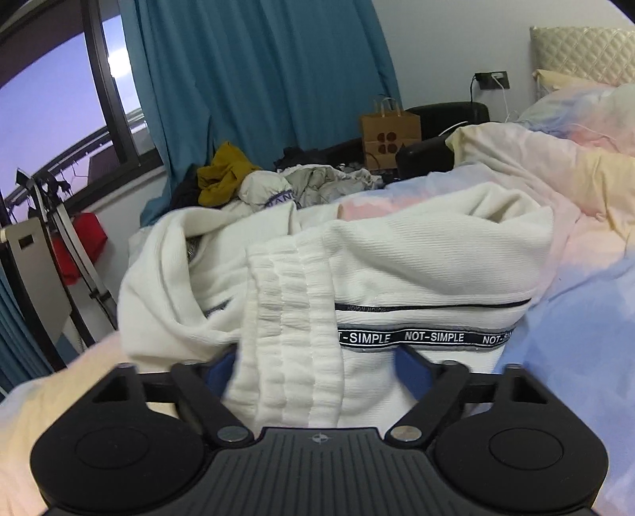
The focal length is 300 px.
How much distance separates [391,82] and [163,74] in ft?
4.205

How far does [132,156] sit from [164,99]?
0.371 metres

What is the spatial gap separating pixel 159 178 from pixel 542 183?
1378 millimetres

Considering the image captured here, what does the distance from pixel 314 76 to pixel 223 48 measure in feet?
1.606

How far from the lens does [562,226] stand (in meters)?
0.285

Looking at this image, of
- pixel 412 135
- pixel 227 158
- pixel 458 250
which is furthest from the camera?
pixel 412 135

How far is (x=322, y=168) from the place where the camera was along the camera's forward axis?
97.0 centimetres

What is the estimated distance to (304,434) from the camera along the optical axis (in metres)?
0.064

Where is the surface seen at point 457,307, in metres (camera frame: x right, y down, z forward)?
(0.068, 0.015, 0.136)

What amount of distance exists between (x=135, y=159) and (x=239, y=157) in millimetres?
602

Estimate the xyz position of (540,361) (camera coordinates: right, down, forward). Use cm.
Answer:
(16.3, 6.2, 17.1)

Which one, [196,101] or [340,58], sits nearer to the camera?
[196,101]

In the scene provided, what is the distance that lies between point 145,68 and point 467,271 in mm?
1375

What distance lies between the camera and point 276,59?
117.1cm

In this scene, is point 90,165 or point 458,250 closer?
point 458,250

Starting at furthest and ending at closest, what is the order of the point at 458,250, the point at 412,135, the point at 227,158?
the point at 412,135, the point at 227,158, the point at 458,250

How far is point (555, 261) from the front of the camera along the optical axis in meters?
0.243

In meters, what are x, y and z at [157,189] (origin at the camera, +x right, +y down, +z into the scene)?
(-0.731, -0.396, 1.168)

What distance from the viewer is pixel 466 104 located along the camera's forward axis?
1118 millimetres

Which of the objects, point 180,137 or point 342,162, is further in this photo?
point 342,162

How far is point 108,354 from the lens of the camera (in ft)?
1.011

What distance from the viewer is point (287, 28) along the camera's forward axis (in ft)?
3.712

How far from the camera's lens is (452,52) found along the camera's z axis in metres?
1.085
